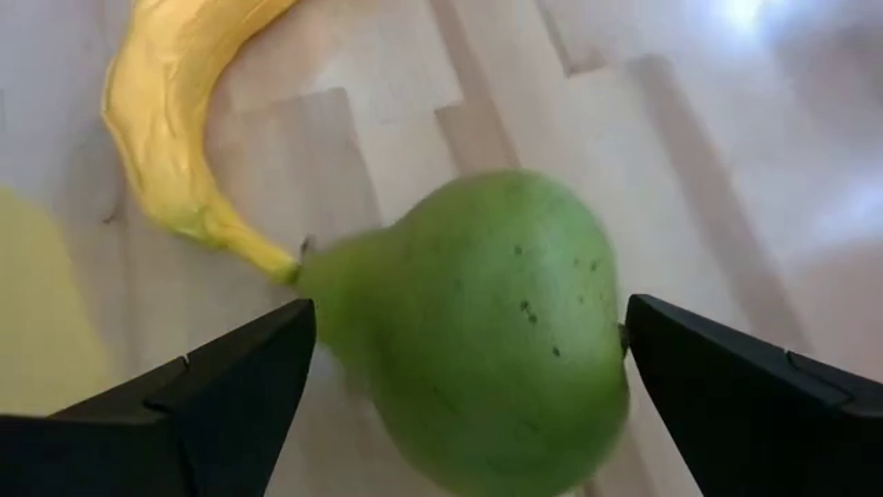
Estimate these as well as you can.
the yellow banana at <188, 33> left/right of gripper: Left
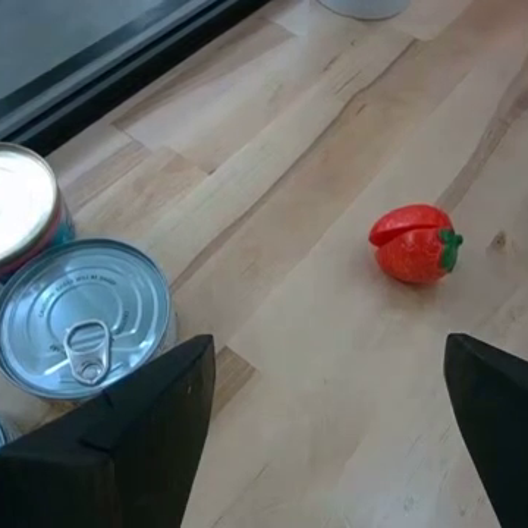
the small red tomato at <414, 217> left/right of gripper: Right
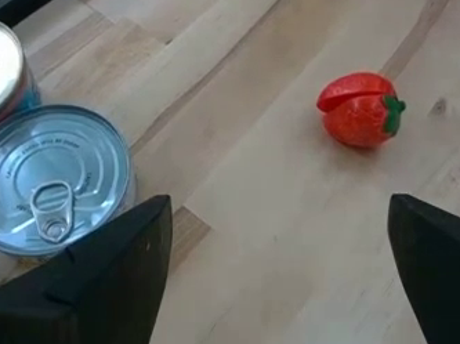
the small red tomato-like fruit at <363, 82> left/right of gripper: Right
